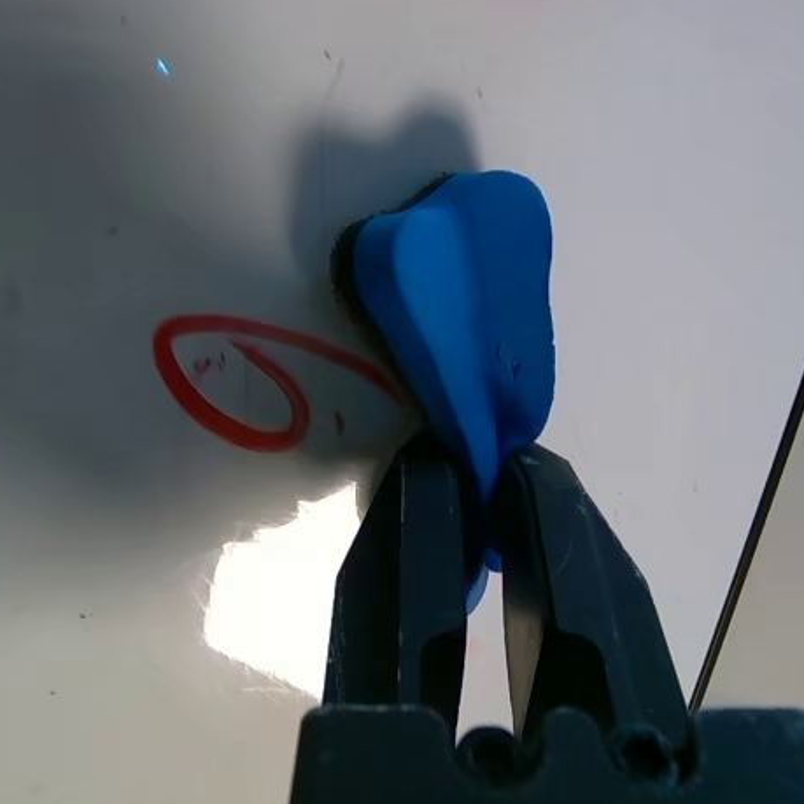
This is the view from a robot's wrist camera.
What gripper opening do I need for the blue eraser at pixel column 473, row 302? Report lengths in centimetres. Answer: approximately 3.0cm
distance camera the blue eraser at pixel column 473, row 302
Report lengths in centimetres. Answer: approximately 10.8cm
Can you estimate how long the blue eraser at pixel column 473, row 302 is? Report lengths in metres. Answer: approximately 0.042m
